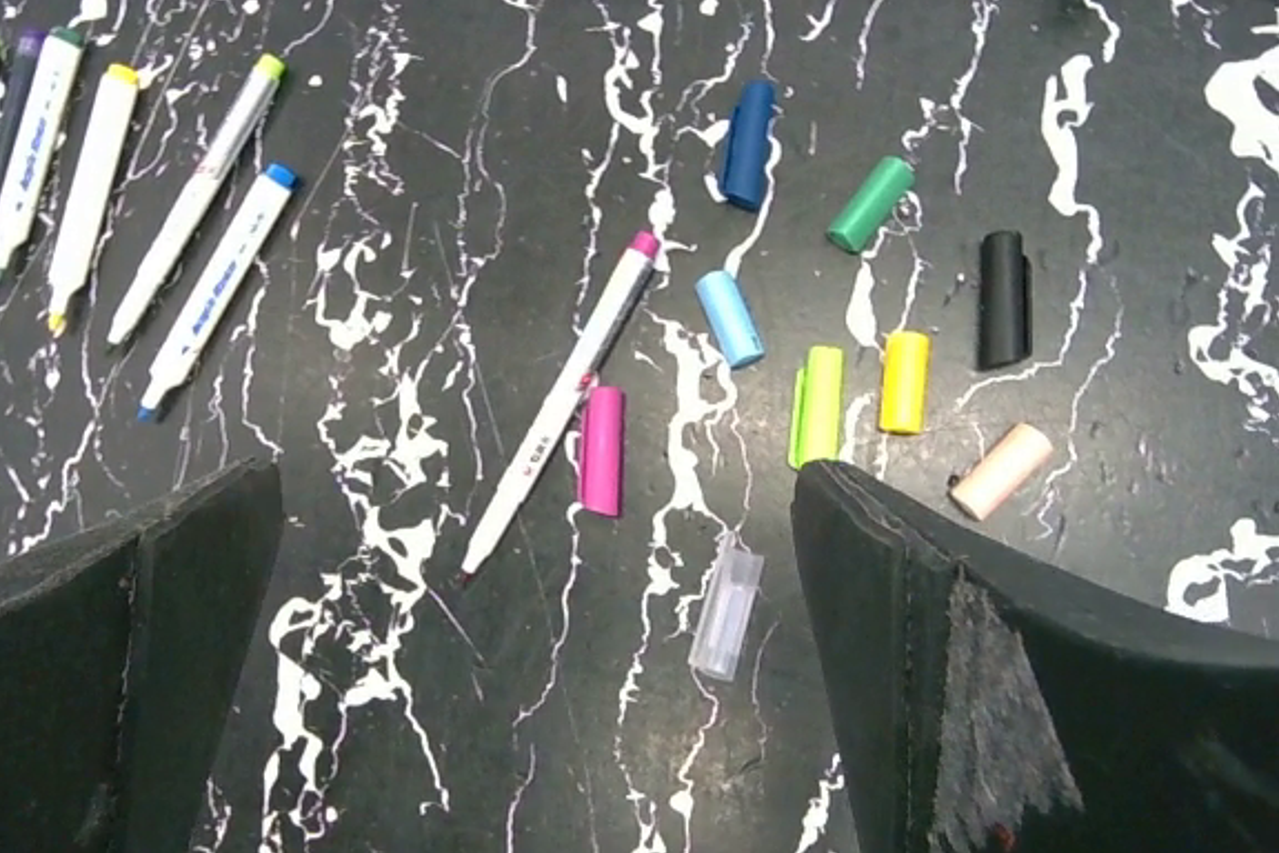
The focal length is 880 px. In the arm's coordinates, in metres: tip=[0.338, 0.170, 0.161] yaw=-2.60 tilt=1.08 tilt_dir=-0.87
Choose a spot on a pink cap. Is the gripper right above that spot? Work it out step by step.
Pink cap: at (598, 456)
Going straight down, the gripper lands at: (675, 504)
Offset right in the picture ≈ -0.023 m
Offset up in the picture ≈ 0.015 m
Picture right, in the arm's axes = (cos(yaw), sin(yaw)) = (cos(-2.60), sin(-2.60)) = (-0.857, -0.516)
Picture up, in the arm's axes = (-sin(yaw), cos(yaw)) = (0.516, -0.857)
Move = offset right * picture right + offset up * picture up = -0.023 * (-0.857, -0.516) + 0.015 * (0.516, -0.857) = (0.027, -0.001) m
Target = tip + move = (0.338, 0.170) + (0.027, -0.001) = (0.365, 0.169) m
Distance to move = sqrt(0.027^2 + (-0.001)^2) = 0.027 m
Lined up (within 0.02 m)? 0.027 >= 0.02, so no
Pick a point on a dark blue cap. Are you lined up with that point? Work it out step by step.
Dark blue cap: at (747, 152)
Going straight down, the gripper lands at: (675, 504)
Offset right in the picture ≈ 0.029 m
Offset up in the picture ≈ 0.113 m
Picture right, in the arm's axes = (cos(yaw), sin(yaw)) = (cos(-2.60), sin(-2.60)) = (-0.857, -0.516)
Picture up, in the arm's axes = (-sin(yaw), cos(yaw)) = (0.516, -0.857)
Move = offset right * picture right + offset up * picture up = 0.029 * (-0.857, -0.516) + 0.113 * (0.516, -0.857) = (0.033, -0.112) m
Target = tip + move = (0.338, 0.170) + (0.033, -0.112) = (0.371, 0.058) m
Distance to move = sqrt(0.033^2 + (-0.112)^2) = 0.117 m
Lined up (within 0.02 m)? 0.117 >= 0.02, so no
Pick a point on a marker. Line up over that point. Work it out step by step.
Marker: at (267, 196)
Going straight down, the gripper lands at: (675, 504)
Offset right in the picture ≈ -0.151 m
Offset up in the picture ≈ 0.116 m
Picture right, in the arm's axes = (cos(yaw), sin(yaw)) = (cos(-2.60), sin(-2.60)) = (-0.857, -0.516)
Picture up, in the arm's axes = (-sin(yaw), cos(yaw)) = (0.516, -0.857)
Move = offset right * picture right + offset up * picture up = -0.151 * (-0.857, -0.516) + 0.116 * (0.516, -0.857) = (0.189, -0.021) m
Target = tip + move = (0.338, 0.170) + (0.189, -0.021) = (0.527, 0.149) m
Distance to move = sqrt(0.189^2 + (-0.021)^2) = 0.190 m
Lined up before the move (within 0.02 m)? 0.190 >= 0.02, so no
